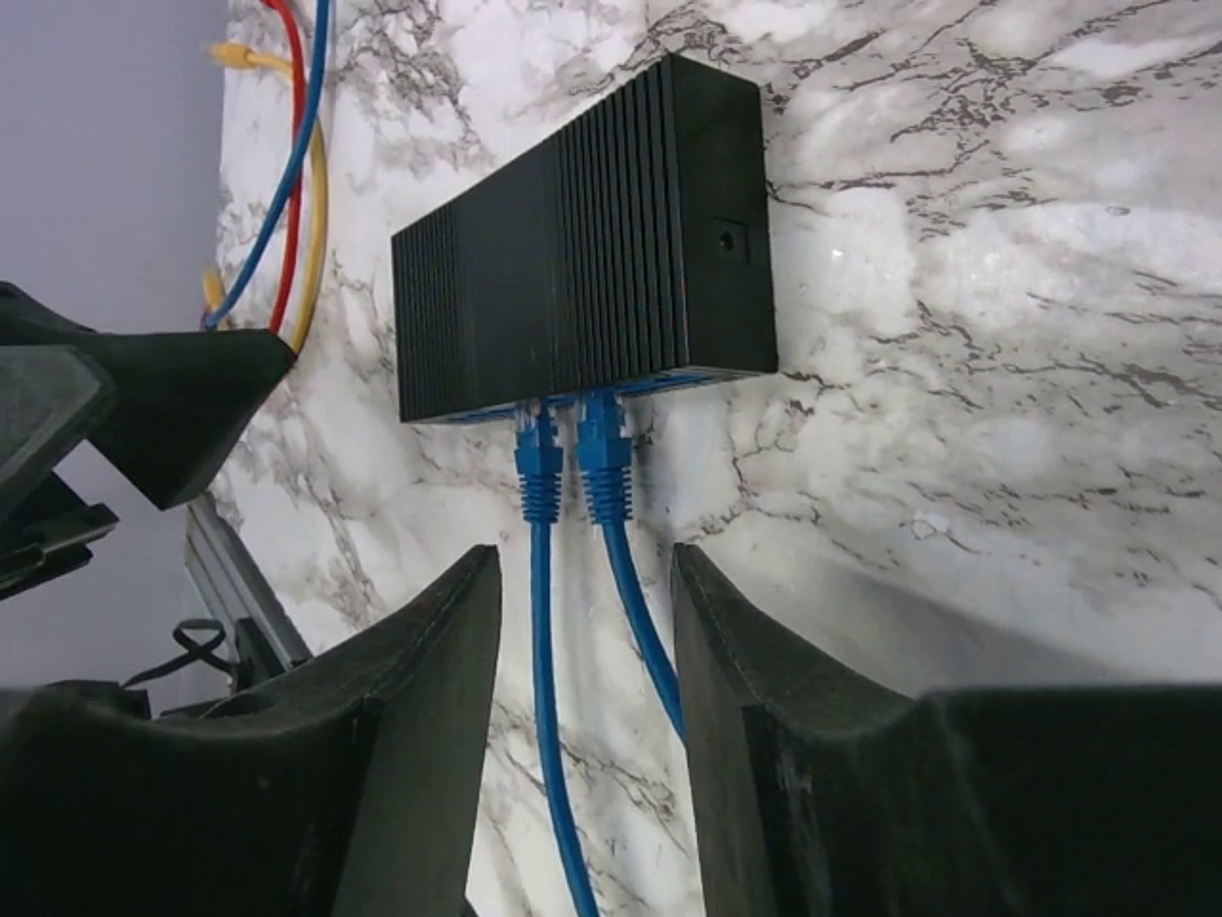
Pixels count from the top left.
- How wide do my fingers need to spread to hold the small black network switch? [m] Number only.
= 0.065
